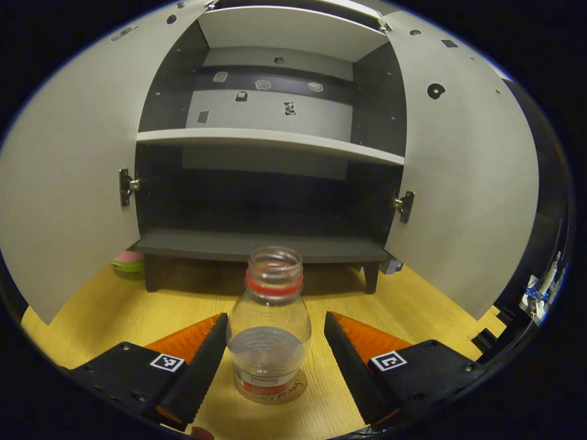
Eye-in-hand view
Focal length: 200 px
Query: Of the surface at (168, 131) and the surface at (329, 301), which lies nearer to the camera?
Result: the surface at (168, 131)
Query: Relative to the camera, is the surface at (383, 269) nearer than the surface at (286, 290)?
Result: no
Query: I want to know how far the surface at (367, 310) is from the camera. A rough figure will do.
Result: about 32 cm
